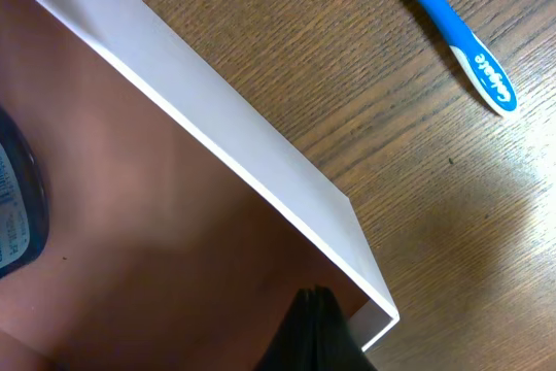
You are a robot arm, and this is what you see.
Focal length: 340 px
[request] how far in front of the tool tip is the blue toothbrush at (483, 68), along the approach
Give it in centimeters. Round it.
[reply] 8
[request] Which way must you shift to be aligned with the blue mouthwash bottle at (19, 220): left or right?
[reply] left
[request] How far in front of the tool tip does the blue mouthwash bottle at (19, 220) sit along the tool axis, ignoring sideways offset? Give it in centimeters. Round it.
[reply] 6
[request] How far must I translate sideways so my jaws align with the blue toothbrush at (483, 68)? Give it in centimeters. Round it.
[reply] right by 7
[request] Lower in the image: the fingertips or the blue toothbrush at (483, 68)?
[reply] the fingertips
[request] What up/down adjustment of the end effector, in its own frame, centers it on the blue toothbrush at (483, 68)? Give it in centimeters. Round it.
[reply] up by 5
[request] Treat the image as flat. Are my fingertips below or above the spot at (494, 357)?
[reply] above
